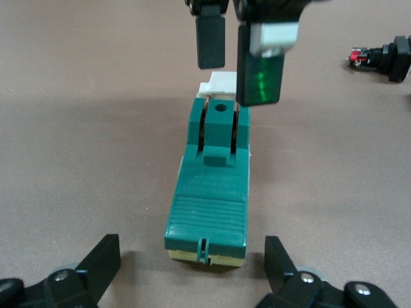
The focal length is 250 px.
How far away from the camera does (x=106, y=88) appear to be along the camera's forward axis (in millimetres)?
280

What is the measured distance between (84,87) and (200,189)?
8.42 inches

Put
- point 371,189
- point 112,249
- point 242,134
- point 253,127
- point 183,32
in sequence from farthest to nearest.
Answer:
point 183,32
point 253,127
point 371,189
point 242,134
point 112,249

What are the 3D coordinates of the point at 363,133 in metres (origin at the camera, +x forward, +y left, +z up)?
(0.228, -0.144, 0.021)

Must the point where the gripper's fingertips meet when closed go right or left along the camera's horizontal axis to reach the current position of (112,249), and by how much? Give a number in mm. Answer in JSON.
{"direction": "left", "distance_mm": 44}

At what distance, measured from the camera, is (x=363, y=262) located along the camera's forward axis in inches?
5.89

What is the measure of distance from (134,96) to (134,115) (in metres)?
0.033

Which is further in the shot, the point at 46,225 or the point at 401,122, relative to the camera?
the point at 401,122

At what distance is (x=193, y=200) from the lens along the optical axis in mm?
144

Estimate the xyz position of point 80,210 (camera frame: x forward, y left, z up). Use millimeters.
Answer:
(174, 89, -38)

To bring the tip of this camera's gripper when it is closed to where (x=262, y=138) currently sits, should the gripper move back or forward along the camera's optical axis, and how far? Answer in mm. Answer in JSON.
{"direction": "forward", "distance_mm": 59}

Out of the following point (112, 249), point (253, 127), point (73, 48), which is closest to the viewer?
point (112, 249)

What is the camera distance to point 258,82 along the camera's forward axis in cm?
12.9

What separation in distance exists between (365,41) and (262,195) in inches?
12.94

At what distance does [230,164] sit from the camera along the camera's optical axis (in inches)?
6.37

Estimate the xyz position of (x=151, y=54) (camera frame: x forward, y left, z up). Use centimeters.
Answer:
(33.8, 7.6, 14.0)

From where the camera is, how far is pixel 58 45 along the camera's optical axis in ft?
1.175

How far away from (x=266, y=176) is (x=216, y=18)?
12.5 centimetres

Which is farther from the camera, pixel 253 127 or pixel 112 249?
pixel 253 127

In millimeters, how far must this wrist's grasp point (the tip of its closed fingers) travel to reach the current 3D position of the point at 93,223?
69

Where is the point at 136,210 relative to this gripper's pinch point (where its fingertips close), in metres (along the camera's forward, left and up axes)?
(0.010, 0.039, 0.024)

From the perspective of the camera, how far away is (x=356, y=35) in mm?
379

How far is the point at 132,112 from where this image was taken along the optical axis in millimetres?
250

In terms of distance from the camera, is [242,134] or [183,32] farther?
[183,32]

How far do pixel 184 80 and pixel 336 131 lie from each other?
0.563 feet

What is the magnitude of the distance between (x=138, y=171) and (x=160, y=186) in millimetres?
25

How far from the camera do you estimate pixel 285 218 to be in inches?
6.68
